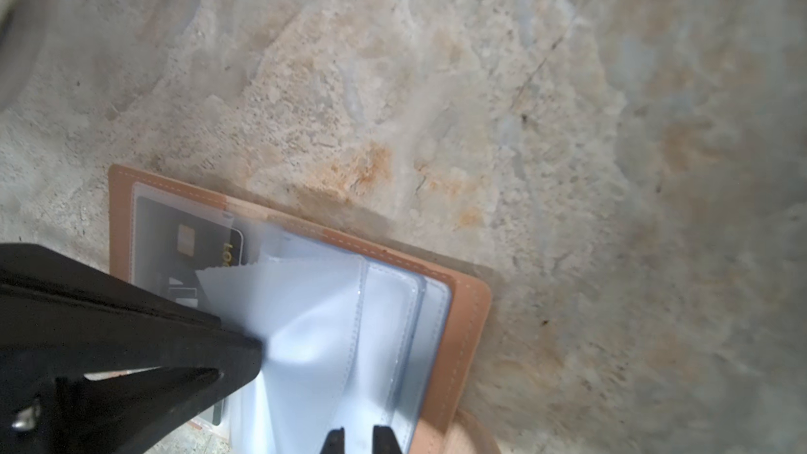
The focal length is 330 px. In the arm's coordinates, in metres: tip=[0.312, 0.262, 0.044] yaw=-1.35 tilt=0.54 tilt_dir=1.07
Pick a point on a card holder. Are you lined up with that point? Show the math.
Card holder: pixel (462, 330)
Going straight down, the gripper lands at: (382, 405)
Offset right in the picture ≈ 0.025 m
Offset up in the picture ≈ 0.028 m
Picture right, in the arm's axes = (cos(yaw), sin(yaw)) = (cos(-1.35), sin(-1.35)) = (0.219, -0.976)
Picture up, in the arm's axes = (-sin(yaw), cos(yaw)) = (0.976, 0.219)
Move = offset right * picture right + offset up * picture up = 0.025 * (0.219, -0.976) + 0.028 * (0.976, 0.219) = (0.033, -0.018) m
Goal = tip + move = (0.312, 0.262) + (0.033, -0.018) = (0.345, 0.244) m
Length of the move = sqrt(0.033^2 + (-0.018)^2) = 0.038 m
Lined up (within 0.02 m)? 0.038 >= 0.02, so no
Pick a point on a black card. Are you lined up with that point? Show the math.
Black card: pixel (189, 243)
Going straight down, the gripper lands at: (382, 405)
Offset right in the picture ≈ -0.087 m
Offset up in the picture ≈ 0.051 m
Picture right, in the arm's axes = (cos(yaw), sin(yaw)) = (cos(-1.35), sin(-1.35)) = (0.219, -0.976)
Picture up, in the arm's axes = (-sin(yaw), cos(yaw)) = (0.976, 0.219)
Move = offset right * picture right + offset up * picture up = -0.087 * (0.219, -0.976) + 0.051 * (0.976, 0.219) = (0.031, 0.096) m
Goal = tip + move = (0.312, 0.262) + (0.031, 0.096) = (0.343, 0.358) m
Length of the move = sqrt(0.031^2 + 0.096^2) = 0.101 m
Lined up (within 0.02 m)? 0.101 >= 0.02, so no
